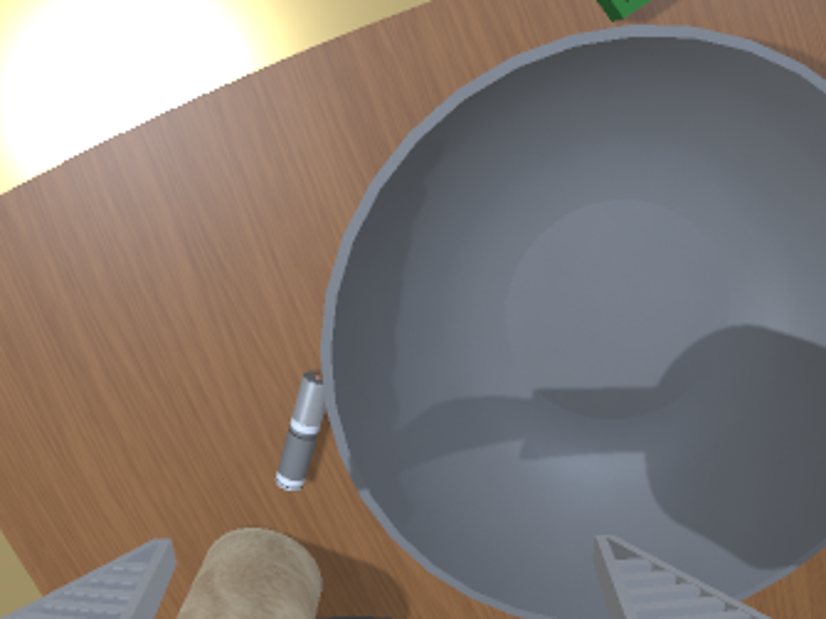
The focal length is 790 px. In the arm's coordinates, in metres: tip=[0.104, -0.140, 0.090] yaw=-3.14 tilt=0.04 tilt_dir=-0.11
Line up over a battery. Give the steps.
Battery: at (302, 432)
Spot straight below the gripper: (406, 386)
Offset right in the image ~ -0.037 m
Offset up in the image ~ -0.024 m
Image right, in the arm's axes = (cos(yaw), sin(yaw)) = (cos(-3.14), sin(-3.14)) = (-1.000, -0.002)
Image up, in the arm's axes = (-sin(yaw), cos(yaw)) = (0.002, -1.000)
Move = offset right * image right + offset up * image up = -0.037 * (-1.000, -0.002) + (-0.024) * (0.002, -1.000) = (0.037, 0.024) m
Target = tip + move = (0.104, -0.140) + (0.037, 0.024) = (0.141, -0.116) m
Distance to move = sqrt(0.037**2 + 0.024**2) = 0.044 m
Lined up to begin with (within 0.02 m)? 0.044 >= 0.02, so no
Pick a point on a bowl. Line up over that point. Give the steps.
Bowl: at (629, 319)
Spot straight below the gripper: (406, 386)
Offset right in the image ~ 0.074 m
Offset up in the image ~ 0.015 m
Image right, in the arm's axes = (cos(yaw), sin(yaw)) = (cos(-3.14), sin(-3.14)) = (-1.000, -0.002)
Image up, in the arm's axes = (-sin(yaw), cos(yaw)) = (0.002, -1.000)
Move = offset right * image right + offset up * image up = 0.074 * (-1.000, -0.002) + 0.015 * (0.002, -1.000) = (-0.074, -0.015) m
Target = tip + move = (0.104, -0.140) + (-0.074, -0.015) = (0.030, -0.155) m
Distance to move = sqrt((-0.074)**2 + (-0.015)**2) = 0.076 m
Lined up to begin with (within 0.02 m)? 0.076 >= 0.02, so no
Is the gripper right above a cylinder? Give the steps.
Cylinder: at (242, 595)
Spot straight below the gripper: (406, 386)
Offset right in the image ~ -0.056 m
Offset up in the image ~ -0.071 m
Image right, in the arm's axes = (cos(yaw), sin(yaw)) = (cos(-3.14), sin(-3.14)) = (-1.000, -0.002)
Image up, in the arm's axes = (-sin(yaw), cos(yaw)) = (0.002, -1.000)
Move = offset right * image right + offset up * image up = -0.056 * (-1.000, -0.002) + (-0.071) * (0.002, -1.000) = (0.056, 0.071) m
Target = tip + move = (0.104, -0.140) + (0.056, 0.071) = (0.160, -0.069) m
Distance to move = sqrt(0.056**2 + 0.071**2) = 0.090 m
Lined up (within 0.02 m)? 0.090 >= 0.02, so no
